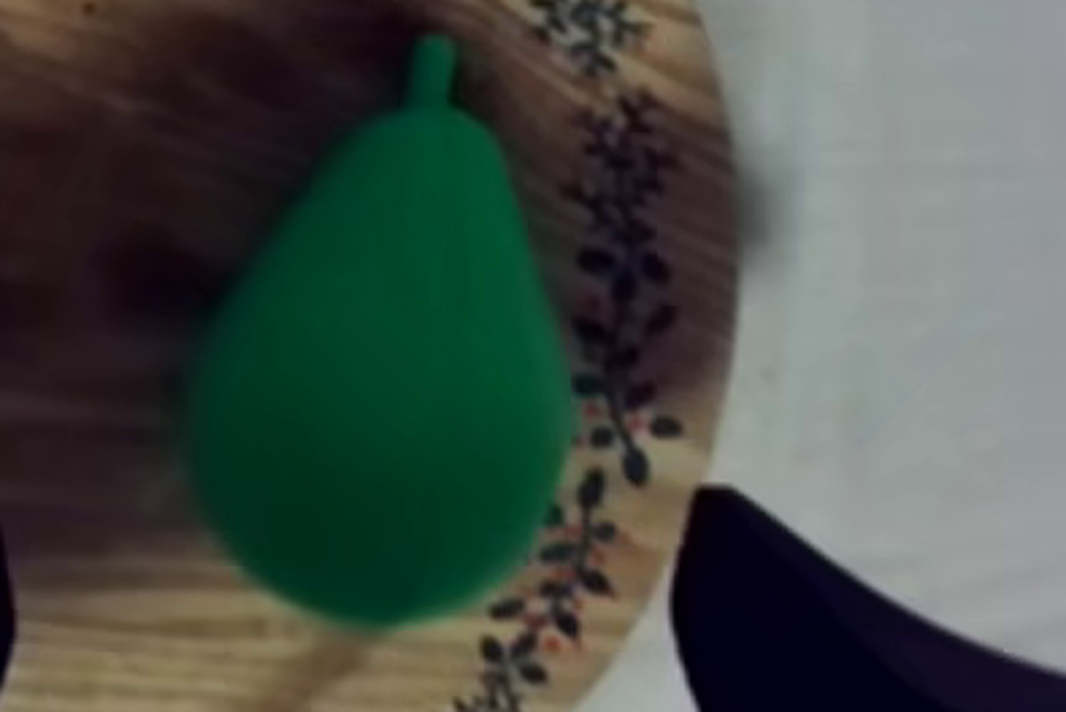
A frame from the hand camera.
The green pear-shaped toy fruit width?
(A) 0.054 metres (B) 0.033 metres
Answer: A
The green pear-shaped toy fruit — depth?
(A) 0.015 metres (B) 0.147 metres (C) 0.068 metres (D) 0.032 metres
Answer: B
